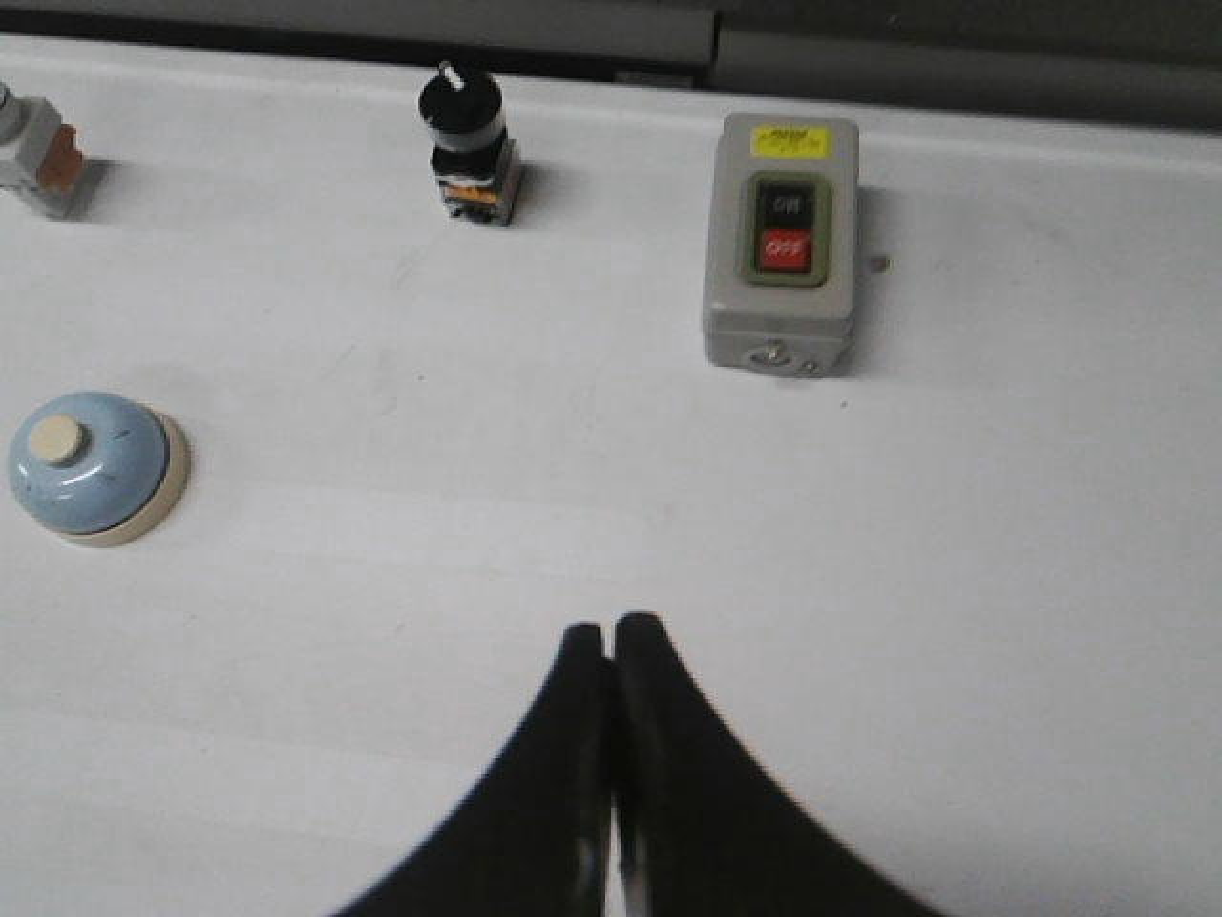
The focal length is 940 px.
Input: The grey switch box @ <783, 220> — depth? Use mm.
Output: I'd estimate 370 millimeters.
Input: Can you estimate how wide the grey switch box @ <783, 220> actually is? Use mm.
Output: Maybe 57 millimeters.
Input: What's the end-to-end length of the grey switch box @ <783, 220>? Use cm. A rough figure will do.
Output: It's 10 centimeters long.
